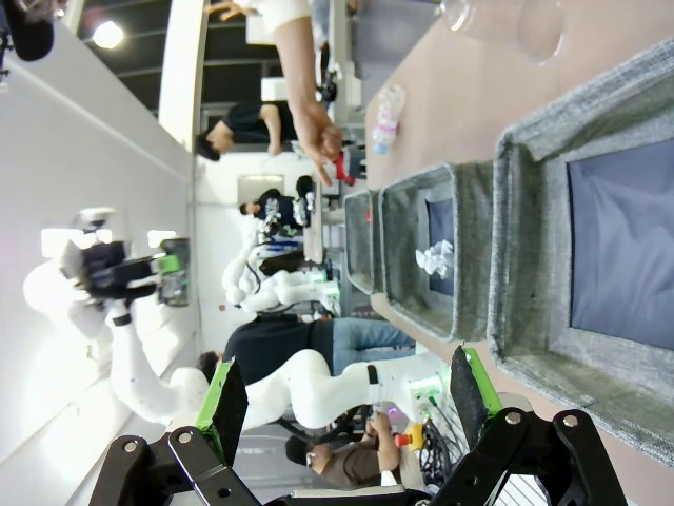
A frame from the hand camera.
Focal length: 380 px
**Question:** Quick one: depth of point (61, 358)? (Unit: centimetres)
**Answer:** 200.7 cm

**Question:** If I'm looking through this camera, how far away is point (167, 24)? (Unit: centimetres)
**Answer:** 460.4 cm

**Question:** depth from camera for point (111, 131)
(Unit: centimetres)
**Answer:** 289.4 cm

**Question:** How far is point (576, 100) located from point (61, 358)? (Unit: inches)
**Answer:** 108.3 in

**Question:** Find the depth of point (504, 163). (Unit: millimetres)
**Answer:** 333 mm

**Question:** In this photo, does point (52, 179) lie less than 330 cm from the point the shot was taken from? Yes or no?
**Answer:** yes

